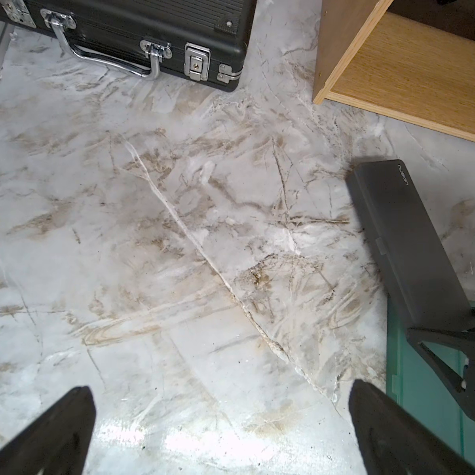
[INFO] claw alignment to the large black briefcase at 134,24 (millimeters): left: 88 / up: 154
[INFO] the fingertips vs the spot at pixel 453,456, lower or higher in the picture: higher
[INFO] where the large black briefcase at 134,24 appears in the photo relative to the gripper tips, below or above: above
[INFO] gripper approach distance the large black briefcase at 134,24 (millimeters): 273
